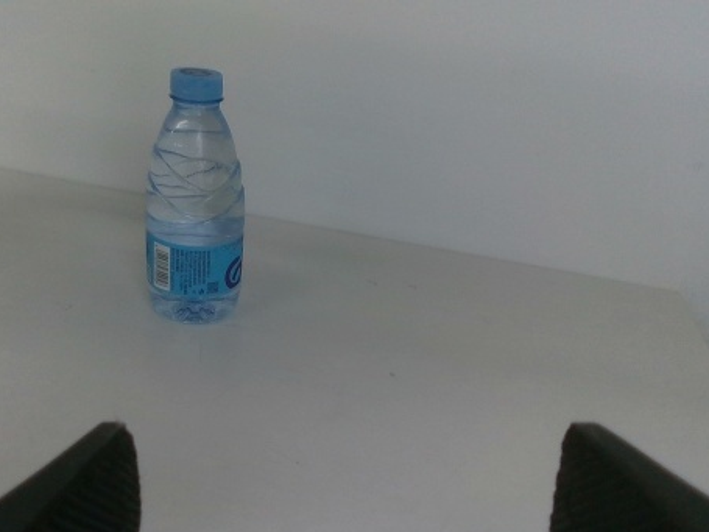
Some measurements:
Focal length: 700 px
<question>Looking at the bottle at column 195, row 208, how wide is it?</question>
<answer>About 6.1 centimeters, judging by the image.</answer>
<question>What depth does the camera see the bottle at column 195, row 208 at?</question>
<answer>Estimated at 44.1 centimeters.</answer>
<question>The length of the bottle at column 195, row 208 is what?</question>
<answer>close to 16.4 centimeters</answer>
